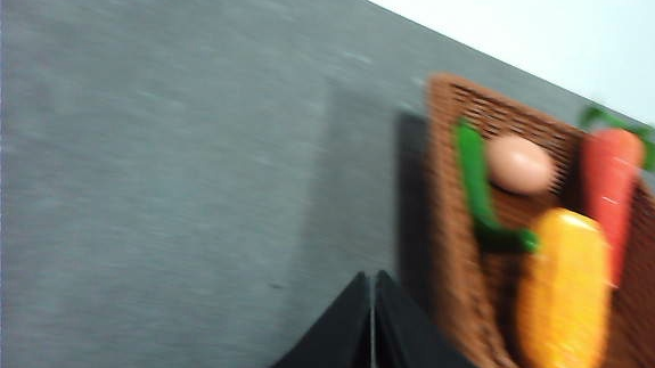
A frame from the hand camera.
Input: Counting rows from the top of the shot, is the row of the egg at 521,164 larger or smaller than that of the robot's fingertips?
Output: The row number is smaller for the egg at 521,164.
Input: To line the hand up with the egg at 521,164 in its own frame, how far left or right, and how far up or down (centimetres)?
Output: In the gripper's frame, pointing the fingers straight at the egg at 521,164 calls for a shift of 11.2 centimetres right and 7.0 centimetres down.
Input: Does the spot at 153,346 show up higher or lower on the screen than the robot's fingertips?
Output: In the picture, the spot at 153,346 appears lower than the robot's fingertips.
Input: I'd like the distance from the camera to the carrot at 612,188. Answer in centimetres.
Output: Maybe 38.9 centimetres.
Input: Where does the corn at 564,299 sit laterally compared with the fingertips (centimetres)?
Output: Looks like 9.6 centimetres right.
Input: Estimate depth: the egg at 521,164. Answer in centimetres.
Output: 39.5 centimetres, roughly.
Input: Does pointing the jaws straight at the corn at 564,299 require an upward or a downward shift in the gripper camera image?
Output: Should be down.
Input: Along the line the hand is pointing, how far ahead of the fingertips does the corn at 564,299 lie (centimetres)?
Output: Roughly 11.8 centimetres ahead of the tips.
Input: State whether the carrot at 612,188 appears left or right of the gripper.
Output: My answer: right.
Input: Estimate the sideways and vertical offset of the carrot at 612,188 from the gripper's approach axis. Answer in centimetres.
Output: It's 17.8 centimetres right and 8.4 centimetres down in the gripper's frame.
